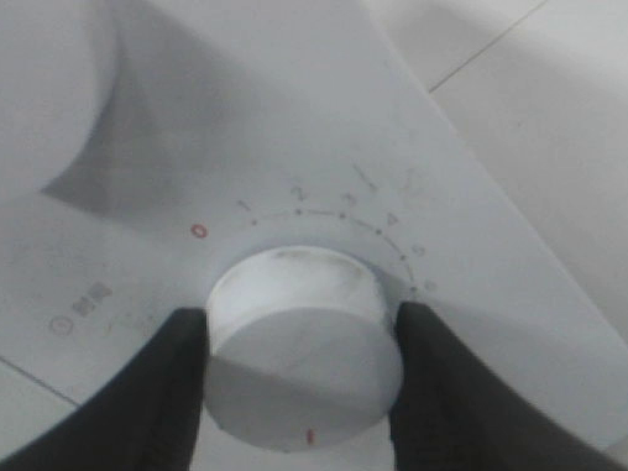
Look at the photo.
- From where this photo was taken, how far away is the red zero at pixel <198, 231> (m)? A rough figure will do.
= 0.11
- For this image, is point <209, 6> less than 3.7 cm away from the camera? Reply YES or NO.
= NO.
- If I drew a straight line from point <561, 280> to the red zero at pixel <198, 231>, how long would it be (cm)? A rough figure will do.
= 8
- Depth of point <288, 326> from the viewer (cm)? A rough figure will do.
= 10
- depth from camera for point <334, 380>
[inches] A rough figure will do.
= 4
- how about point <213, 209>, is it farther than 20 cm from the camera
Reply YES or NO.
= NO.
